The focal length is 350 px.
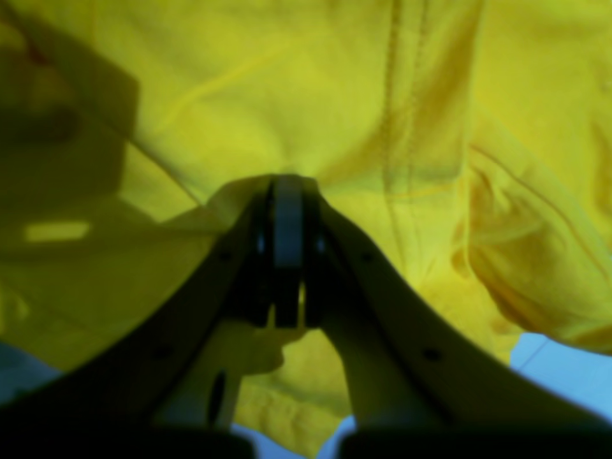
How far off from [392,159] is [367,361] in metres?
0.062

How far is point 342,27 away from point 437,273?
3.55 inches

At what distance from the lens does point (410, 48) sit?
96 mm

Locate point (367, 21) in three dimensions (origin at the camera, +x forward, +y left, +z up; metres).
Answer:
(0.092, -0.016, 0.055)

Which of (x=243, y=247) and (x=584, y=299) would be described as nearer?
(x=243, y=247)

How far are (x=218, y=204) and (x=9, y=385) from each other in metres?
0.096

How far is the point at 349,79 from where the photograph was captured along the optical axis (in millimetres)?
98

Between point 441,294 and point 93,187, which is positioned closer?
point 93,187

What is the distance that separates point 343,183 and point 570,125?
8.8 centimetres

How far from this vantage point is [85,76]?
0.082m

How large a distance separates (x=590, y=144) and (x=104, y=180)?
0.166 meters

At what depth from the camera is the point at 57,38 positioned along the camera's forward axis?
0.078m

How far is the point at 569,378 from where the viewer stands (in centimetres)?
21.7

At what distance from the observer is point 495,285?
0.134 metres

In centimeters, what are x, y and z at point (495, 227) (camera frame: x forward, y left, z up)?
(12.1, -6.4, 0.1)

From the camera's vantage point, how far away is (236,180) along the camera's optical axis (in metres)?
0.104

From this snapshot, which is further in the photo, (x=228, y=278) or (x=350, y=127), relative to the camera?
(x=350, y=127)

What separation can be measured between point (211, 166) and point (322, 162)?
0.033 m

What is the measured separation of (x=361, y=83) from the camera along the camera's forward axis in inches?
3.89

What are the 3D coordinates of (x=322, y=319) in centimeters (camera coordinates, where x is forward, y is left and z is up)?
(9.7, -0.5, -2.5)

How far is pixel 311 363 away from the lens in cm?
14.1
